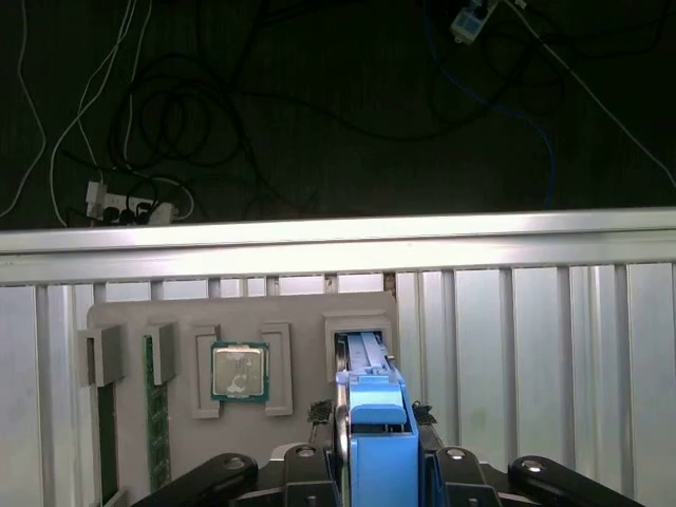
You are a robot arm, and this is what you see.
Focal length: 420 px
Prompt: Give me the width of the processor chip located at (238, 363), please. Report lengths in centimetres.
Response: Roughly 3.5 centimetres

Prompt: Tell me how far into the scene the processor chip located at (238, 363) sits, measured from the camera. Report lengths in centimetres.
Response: Roughly 26.3 centimetres

